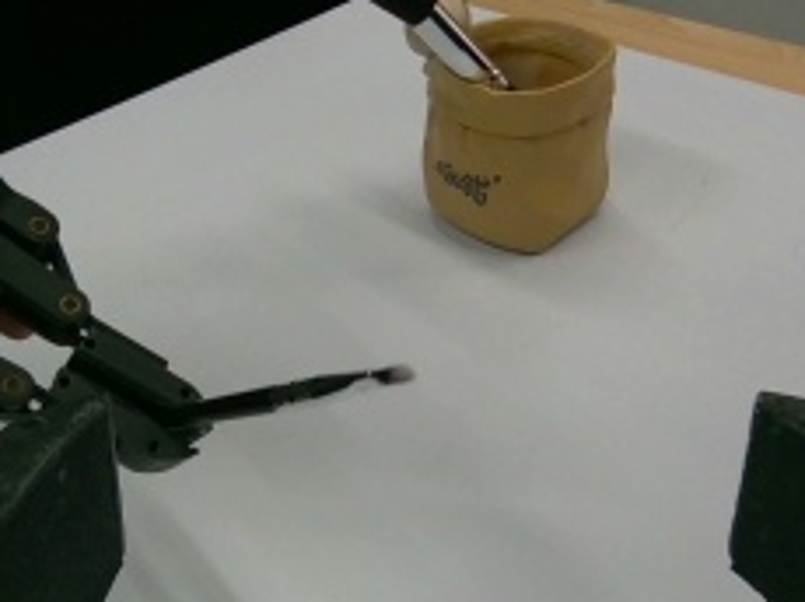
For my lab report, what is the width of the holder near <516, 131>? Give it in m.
0.077 m

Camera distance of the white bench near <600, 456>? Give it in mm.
259 mm

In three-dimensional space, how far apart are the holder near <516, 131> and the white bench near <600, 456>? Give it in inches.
5.2 in

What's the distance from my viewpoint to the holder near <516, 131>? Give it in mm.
300 mm

